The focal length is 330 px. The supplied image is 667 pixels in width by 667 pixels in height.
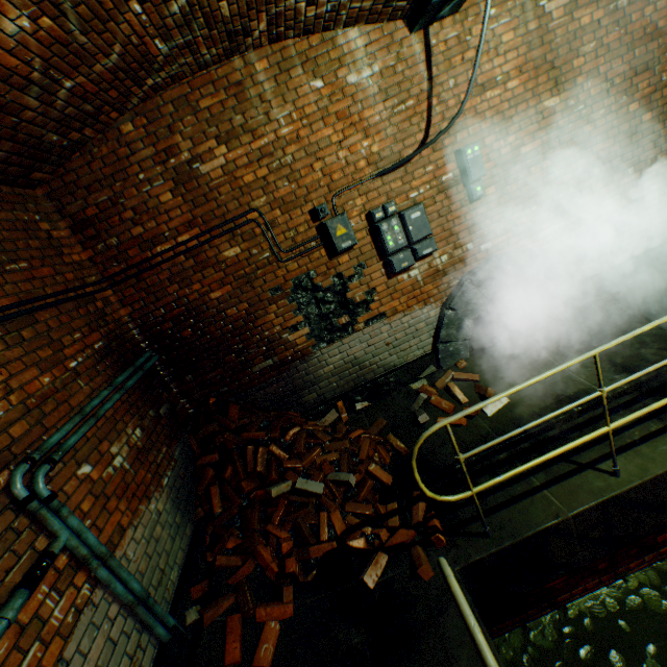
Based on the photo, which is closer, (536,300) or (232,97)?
(232,97)

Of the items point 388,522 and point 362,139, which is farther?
point 362,139

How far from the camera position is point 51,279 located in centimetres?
320

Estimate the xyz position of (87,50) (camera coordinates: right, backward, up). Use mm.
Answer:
(-1814, -2455, 2083)

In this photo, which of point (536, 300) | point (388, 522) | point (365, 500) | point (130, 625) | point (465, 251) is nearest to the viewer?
point (130, 625)

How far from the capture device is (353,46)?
11.7 feet

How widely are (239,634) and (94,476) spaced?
1.73 meters

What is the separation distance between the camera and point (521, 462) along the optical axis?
11.3 ft

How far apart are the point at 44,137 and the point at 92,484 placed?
3.04 meters

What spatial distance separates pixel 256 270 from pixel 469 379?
310cm

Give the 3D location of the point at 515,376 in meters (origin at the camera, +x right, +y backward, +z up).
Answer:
(2.34, -4.30, -0.56)

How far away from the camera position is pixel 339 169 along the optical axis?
12.8 feet

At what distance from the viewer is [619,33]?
3.90 m

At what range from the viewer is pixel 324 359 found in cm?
459

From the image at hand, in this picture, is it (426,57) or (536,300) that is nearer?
(426,57)

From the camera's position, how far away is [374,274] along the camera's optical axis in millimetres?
4336

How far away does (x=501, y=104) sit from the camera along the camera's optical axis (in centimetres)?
395

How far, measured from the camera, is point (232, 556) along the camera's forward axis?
336 cm

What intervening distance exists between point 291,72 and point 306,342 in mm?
3052

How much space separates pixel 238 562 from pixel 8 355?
2705 millimetres

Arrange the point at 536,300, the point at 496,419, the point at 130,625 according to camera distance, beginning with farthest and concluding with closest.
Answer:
1. the point at 536,300
2. the point at 496,419
3. the point at 130,625

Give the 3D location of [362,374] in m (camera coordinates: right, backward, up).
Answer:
(0.41, -4.73, -0.58)

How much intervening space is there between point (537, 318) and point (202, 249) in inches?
181
